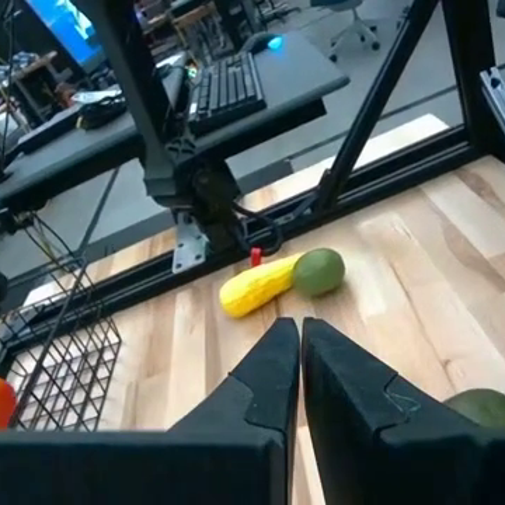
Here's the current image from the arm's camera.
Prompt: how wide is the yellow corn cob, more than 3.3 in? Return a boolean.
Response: False

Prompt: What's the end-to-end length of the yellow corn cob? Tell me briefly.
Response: That's around 4 in.

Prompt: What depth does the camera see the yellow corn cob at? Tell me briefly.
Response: About 20 in.

